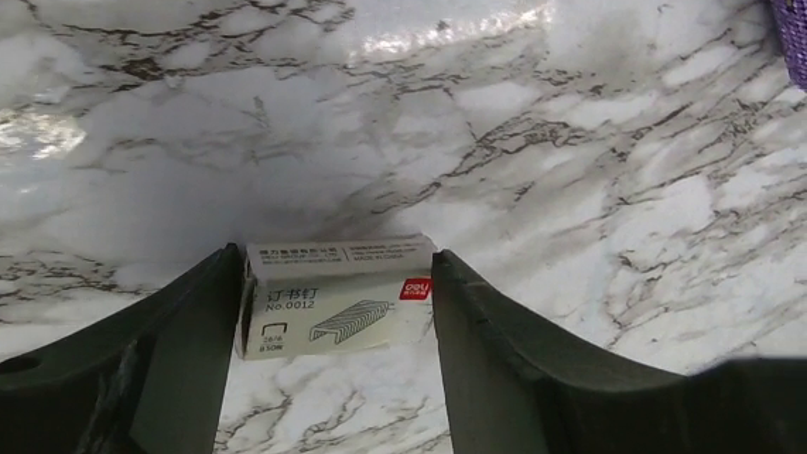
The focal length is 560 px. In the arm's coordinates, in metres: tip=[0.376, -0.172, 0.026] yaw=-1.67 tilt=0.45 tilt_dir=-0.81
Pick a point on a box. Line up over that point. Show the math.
Box: pixel (341, 296)
Where the gripper would land: (334, 259)
Error right in the picture ≈ -0.001 m
Error up in the picture ≈ -0.004 m
Picture right, in the arm's axes = (cos(yaw), sin(yaw)) = (cos(-1.67), sin(-1.67)) = (-0.099, -0.995)
Picture up, in the arm's axes = (-sin(yaw), cos(yaw)) = (0.995, -0.099)
Move = error right * picture right + error up * picture up = -0.001 * (-0.099, -0.995) + (-0.004) * (0.995, -0.099) = (-0.004, 0.001) m
Goal = tip + move = (0.376, -0.172) + (-0.004, 0.001) = (0.372, -0.171) m
Distance to move = sqrt((-0.004)^2 + 0.001^2) = 0.004 m
Lined up to begin with (within 0.02 m)? 0.004 < 0.02, so yes
